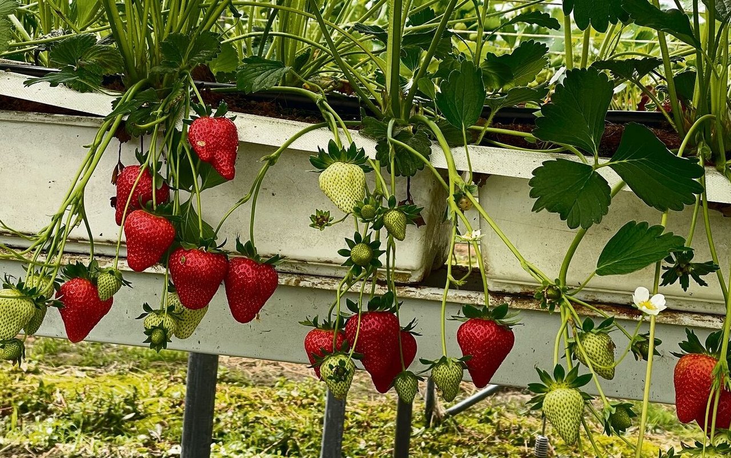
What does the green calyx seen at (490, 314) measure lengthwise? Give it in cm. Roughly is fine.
It's about 4 centimeters long.
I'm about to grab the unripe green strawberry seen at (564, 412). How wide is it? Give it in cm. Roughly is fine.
Looks like 2 centimeters.
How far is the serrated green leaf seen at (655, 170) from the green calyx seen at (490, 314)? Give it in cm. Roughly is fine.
Roughly 13 centimeters in a straight line.
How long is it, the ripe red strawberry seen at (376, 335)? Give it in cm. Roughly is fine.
Around 5 centimeters long.
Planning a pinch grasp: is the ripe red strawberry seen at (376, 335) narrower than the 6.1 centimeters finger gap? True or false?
True
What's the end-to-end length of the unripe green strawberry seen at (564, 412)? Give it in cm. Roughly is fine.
I'd put the unripe green strawberry seen at (564, 412) at 3 centimeters.
